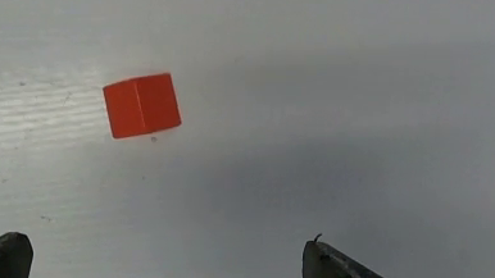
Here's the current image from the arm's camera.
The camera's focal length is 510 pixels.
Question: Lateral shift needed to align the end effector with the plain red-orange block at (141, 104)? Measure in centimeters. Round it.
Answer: left 2 cm

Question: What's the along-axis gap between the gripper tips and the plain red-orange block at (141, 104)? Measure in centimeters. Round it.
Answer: 13 cm

